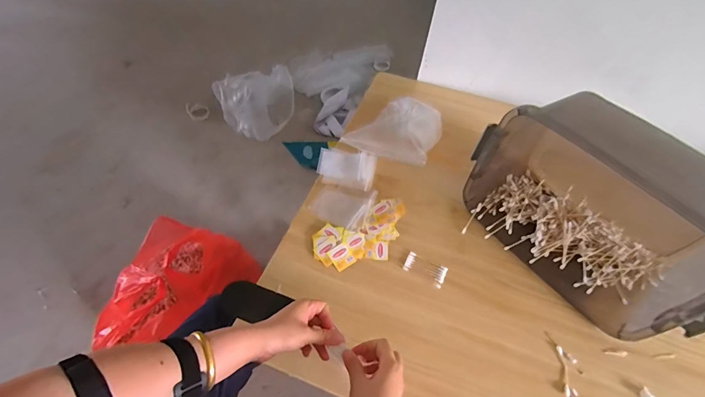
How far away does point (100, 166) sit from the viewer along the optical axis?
138.9cm

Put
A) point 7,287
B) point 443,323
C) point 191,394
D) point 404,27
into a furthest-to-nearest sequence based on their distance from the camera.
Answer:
point 404,27 → point 7,287 → point 443,323 → point 191,394

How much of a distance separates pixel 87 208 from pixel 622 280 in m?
1.589

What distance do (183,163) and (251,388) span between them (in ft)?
2.899

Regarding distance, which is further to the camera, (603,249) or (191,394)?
(603,249)

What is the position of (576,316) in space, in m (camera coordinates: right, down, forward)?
(0.376, 0.198, 0.611)

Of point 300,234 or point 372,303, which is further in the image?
point 300,234

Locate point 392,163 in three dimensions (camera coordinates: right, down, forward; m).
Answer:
(0.086, -0.074, 0.782)

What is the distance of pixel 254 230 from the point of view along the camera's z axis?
1.249m

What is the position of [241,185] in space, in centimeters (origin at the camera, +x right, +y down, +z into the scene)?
(-42.6, -4.9, 137.9)

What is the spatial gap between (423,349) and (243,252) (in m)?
0.659

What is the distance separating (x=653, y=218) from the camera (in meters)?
0.683

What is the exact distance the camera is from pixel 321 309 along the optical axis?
20.81 inches

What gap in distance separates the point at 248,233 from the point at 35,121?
105.1cm

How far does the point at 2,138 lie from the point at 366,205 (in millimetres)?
1630

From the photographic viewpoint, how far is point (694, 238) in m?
0.627

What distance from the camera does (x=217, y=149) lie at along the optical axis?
4.817 feet

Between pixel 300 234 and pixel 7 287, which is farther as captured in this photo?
pixel 7 287

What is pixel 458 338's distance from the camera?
579 mm

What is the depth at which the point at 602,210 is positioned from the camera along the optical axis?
29.78 inches

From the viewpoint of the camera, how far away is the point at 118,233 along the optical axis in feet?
4.122

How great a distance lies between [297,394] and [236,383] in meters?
0.428

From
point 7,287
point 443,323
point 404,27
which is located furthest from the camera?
point 404,27
